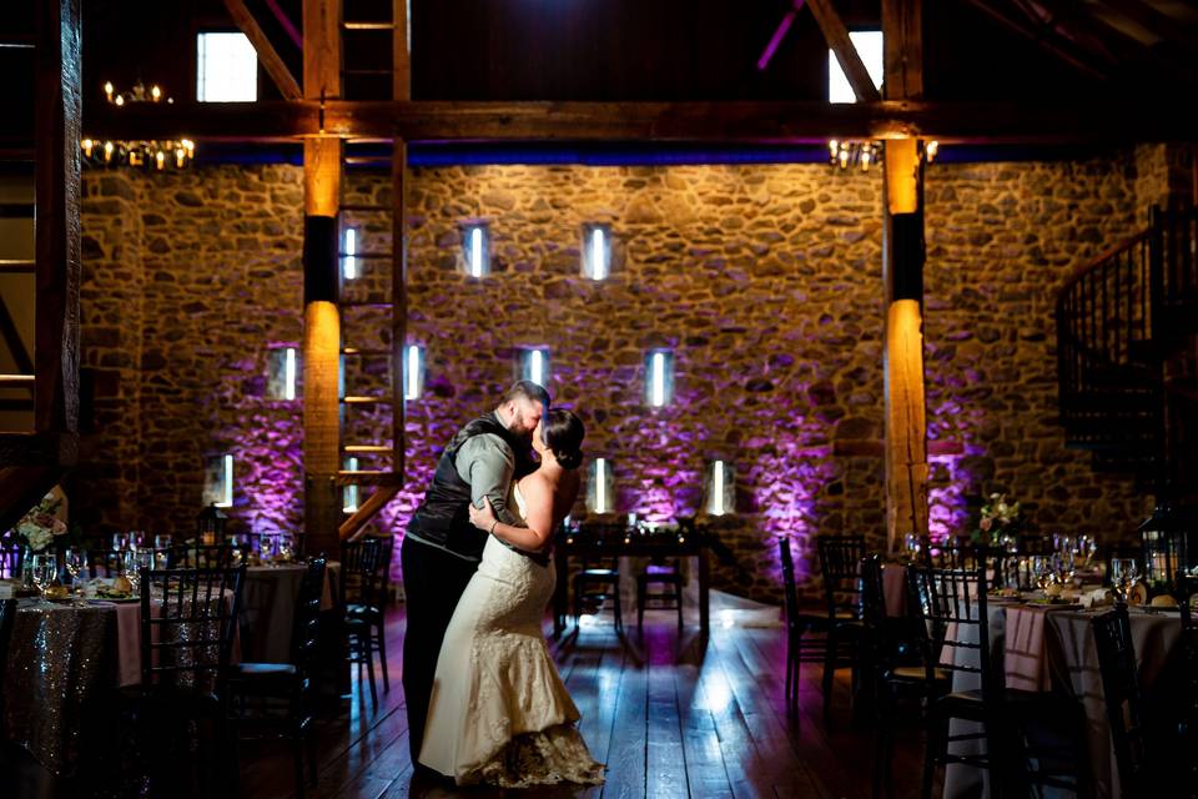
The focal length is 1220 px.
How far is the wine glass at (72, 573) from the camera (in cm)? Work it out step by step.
Endpoints: (72, 547), (75, 600)
Physical span: about 23.5 cm
Span in pixels = sqrt((75 - 72)^2 + (600 - 547)^2) = 53 px
Depth = focal length * physical span / span in pixels = 1220 * 23.5 / 53 = 540.9 cm
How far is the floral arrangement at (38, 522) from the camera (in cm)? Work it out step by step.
Endpoints: (18, 537), (64, 492)
Physical span: about 34.5 cm
Span in pixels = sqrt((64 - 18)^2 + (537 - 492)^2) = 64 px
Depth = focal length * physical span / span in pixels = 1220 * 34.5 / 64 = 657.7 cm
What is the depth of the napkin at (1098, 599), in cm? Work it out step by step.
Endpoints: (1079, 601), (1117, 594)
Physical span: about 15.4 cm
Span in pixels = sqrt((1117 - 1079)^2 + (601 - 594)^2) = 39 px
Depth = focal length * physical span / span in pixels = 1220 * 15.4 / 39 = 481.7 cm
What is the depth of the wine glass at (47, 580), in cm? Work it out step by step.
Endpoints: (46, 552), (44, 601)
Physical span: about 20.7 cm
Span in pixels = sqrt((46 - 44)^2 + (601 - 552)^2) = 49 px
Depth = focal length * physical span / span in pixels = 1220 * 20.7 / 49 = 515.4 cm
